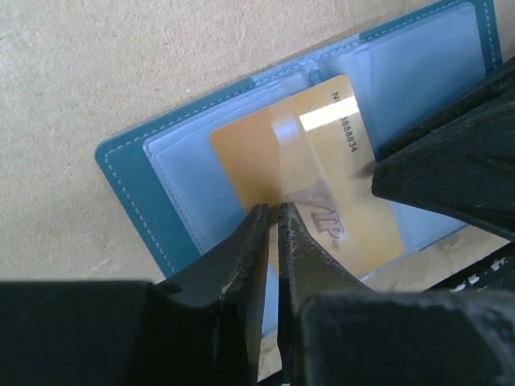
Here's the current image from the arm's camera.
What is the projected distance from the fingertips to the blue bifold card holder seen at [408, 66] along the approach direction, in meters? 0.046 meters
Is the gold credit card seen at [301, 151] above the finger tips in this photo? yes
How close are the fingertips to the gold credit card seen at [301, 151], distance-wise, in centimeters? 2.4 centimeters
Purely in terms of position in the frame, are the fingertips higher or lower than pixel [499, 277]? higher
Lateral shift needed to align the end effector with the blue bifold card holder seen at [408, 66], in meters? right 0.052 meters
